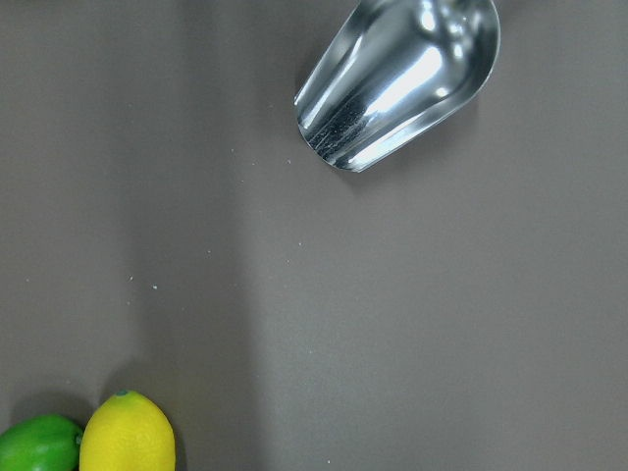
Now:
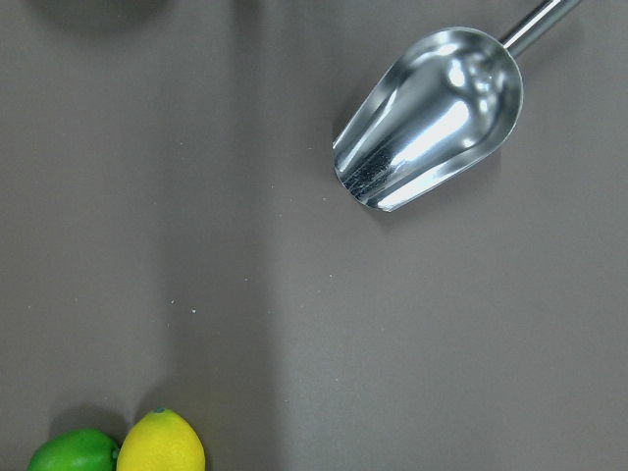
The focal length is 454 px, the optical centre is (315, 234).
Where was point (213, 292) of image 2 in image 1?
[174, 266]
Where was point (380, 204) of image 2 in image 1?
[349, 164]
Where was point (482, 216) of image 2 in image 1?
[459, 173]
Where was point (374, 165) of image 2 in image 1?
[341, 122]
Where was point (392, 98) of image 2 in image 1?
[358, 45]
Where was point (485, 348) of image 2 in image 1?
[465, 314]
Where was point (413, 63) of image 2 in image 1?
[379, 4]
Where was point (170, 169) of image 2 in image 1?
[119, 134]
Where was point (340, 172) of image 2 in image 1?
[304, 129]
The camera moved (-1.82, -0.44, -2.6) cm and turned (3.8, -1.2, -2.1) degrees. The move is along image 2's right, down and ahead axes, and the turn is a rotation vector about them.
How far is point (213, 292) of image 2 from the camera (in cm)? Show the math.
Same point in image 1: (174, 266)
Lens distortion: small
Corrected for the turn = (174, 266) rotated by (-3.8, 1.2, 2.1) degrees = (182, 291)
Shift in x = 182 - 213 = -31 px
Pixels from centre = 182 - 315 = -133 px
Depth = (focal length * move right - pixels from centre * move ahead) / shift = (454 * (-1.82) - (-133) * (-2.6)) / (-31) = (-826.28 - 345.8) / (-31) = -1172.08 / (-31) = 37.8 cm
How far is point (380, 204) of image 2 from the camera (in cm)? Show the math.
Same point in image 1: (349, 164)
Lens distortion: small
Corrected for the turn = (349, 164) rotated by (-3.8, 1.2, 2.1) degrees = (360, 196)
Shift in x = 360 - 380 = -20 px
Pixels from centre = 360 - 315 = 45 px
Depth = (focal length * move right - pixels from centre * move ahead) / shift = (454 * (-1.82) - 45 * (-2.6)) / (-20) = (-826.28 - (-117)) / (-20) = -709.28 / (-20) = 35.5 cm
